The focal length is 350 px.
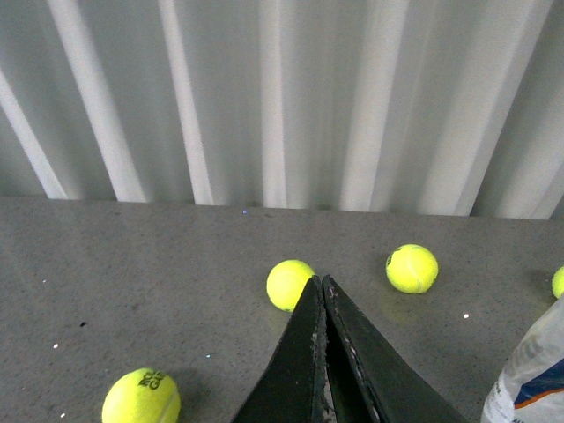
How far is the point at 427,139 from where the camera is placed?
1.963ft

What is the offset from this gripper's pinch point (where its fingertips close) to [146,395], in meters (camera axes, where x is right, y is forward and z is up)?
(-0.129, 0.208, -0.137)

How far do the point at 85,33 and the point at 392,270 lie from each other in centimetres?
54.8

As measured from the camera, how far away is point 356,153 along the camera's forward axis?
0.60 metres

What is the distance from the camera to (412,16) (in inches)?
18.59

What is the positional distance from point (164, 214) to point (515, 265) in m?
0.61

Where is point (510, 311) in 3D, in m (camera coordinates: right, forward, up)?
(0.316, 0.480, -0.131)

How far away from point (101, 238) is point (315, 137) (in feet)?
1.31

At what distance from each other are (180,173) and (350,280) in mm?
374

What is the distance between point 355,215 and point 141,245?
38.6 centimetres

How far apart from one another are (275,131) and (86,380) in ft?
1.39

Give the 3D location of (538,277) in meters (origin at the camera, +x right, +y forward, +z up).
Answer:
(0.397, 0.539, -0.094)

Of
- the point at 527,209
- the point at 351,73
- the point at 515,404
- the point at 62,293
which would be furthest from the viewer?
the point at 527,209

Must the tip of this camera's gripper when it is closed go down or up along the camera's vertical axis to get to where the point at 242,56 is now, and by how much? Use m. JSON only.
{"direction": "up", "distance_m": 0.263}

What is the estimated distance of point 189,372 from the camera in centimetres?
39.4

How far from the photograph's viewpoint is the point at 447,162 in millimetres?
606

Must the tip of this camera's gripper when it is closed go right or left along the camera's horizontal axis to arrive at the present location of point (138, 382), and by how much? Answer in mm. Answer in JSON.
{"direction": "left", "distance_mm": 138}

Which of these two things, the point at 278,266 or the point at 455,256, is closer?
the point at 278,266

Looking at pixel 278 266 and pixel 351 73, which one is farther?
pixel 351 73

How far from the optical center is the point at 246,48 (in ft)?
1.71

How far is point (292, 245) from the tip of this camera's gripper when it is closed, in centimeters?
48.6

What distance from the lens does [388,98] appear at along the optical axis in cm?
53.6

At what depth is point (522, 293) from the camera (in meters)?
0.51

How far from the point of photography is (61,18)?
486mm

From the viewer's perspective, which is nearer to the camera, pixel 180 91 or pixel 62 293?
pixel 62 293

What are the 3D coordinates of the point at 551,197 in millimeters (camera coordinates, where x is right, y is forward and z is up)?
(486, 627, 34)

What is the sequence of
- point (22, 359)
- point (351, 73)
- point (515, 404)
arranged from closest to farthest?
point (515, 404)
point (22, 359)
point (351, 73)
